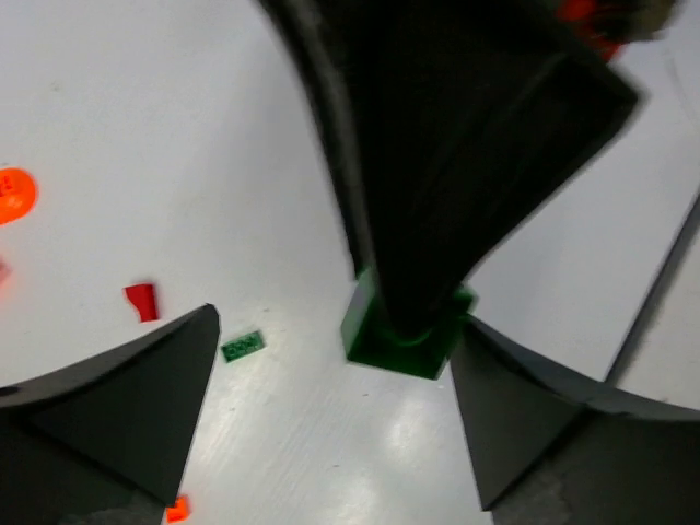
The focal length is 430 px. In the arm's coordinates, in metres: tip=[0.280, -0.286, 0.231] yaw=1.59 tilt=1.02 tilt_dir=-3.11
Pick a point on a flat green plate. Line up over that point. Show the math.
Flat green plate: pixel (243, 346)
Spot straight below the gripper: (346, 320)
Gap right in the picture ≈ -0.085 m
Gap up in the picture ≈ -0.022 m
Picture right, in the arm's axes = (cos(yaw), sin(yaw)) = (cos(1.59), sin(1.59)) = (-0.019, 1.000)
Picture up, in the arm's axes = (-sin(yaw), cos(yaw)) = (-1.000, -0.019)
Move = gap right * picture right + gap up * picture up = -0.085 * (-0.019, 1.000) + (-0.022) * (-1.000, -0.019) = (0.024, -0.085) m
New position = tip + move = (0.280, -0.286) + (0.024, -0.085) = (0.304, -0.371) m
Distance to move = sqrt(0.024^2 + (-0.085)^2) = 0.088 m
Lined up before moving (within 0.02 m)? 0.088 >= 0.02, so no
